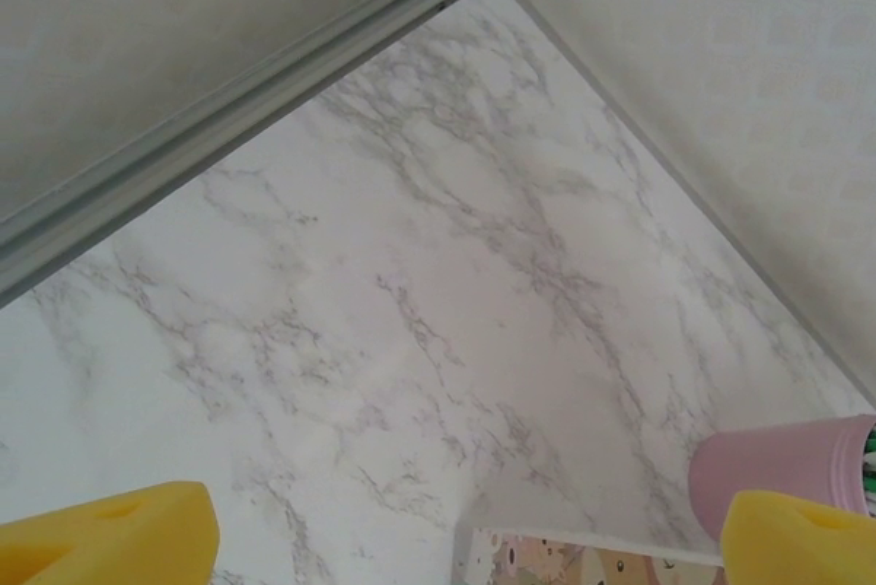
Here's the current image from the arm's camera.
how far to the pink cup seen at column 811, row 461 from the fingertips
16.5in.
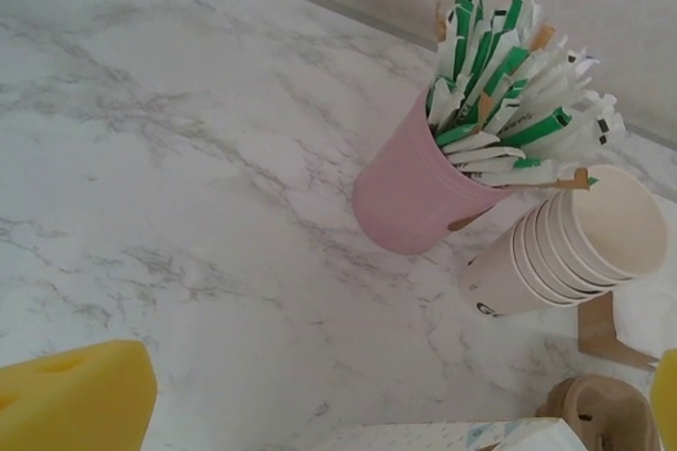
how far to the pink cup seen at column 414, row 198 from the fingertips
12.6in.
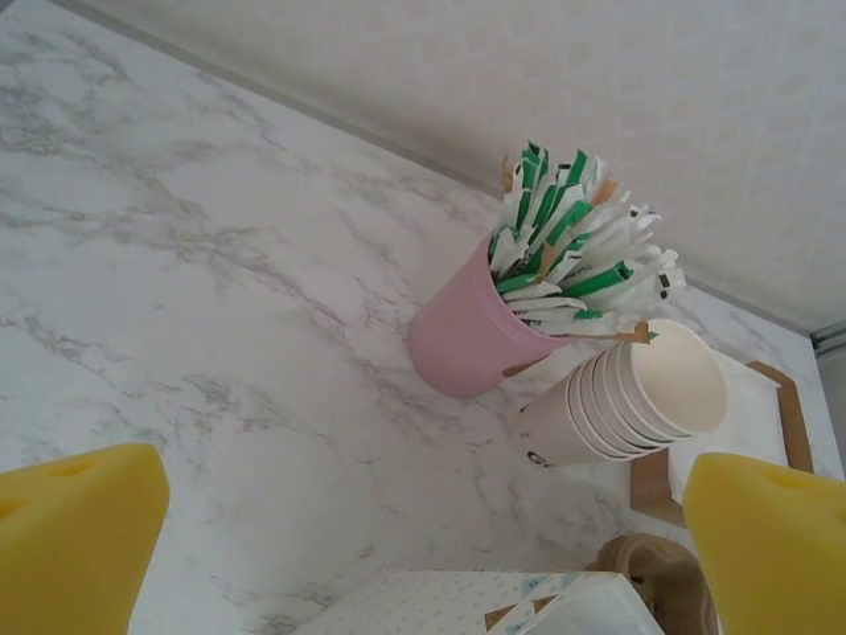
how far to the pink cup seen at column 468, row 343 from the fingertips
13.1in.
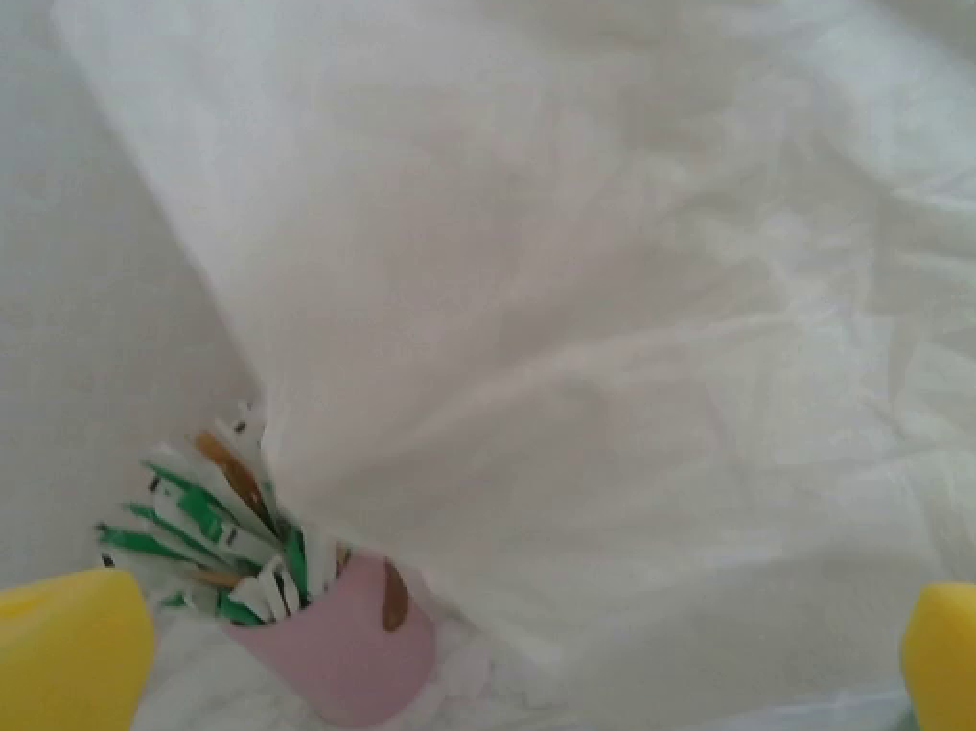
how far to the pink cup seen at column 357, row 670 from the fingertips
17.0in.
